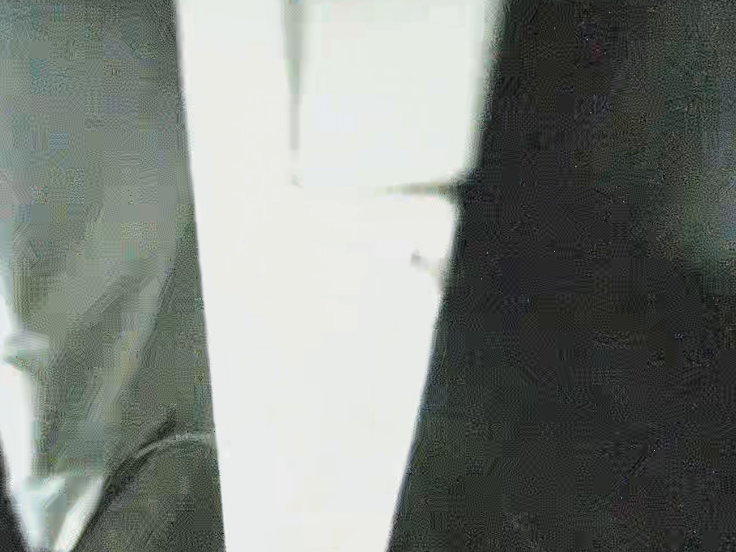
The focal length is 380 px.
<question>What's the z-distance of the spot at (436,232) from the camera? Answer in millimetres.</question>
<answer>37 mm.</answer>
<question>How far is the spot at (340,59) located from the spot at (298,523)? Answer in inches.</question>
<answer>About 1.8 in apart.</answer>
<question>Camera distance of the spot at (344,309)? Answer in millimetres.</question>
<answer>37 mm, roughly.</answer>
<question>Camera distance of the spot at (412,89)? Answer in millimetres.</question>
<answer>Its depth is about 35 mm.</answer>
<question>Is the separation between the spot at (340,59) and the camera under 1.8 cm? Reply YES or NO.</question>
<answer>NO</answer>
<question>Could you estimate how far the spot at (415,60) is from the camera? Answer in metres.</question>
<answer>Approximately 0.034 m.</answer>
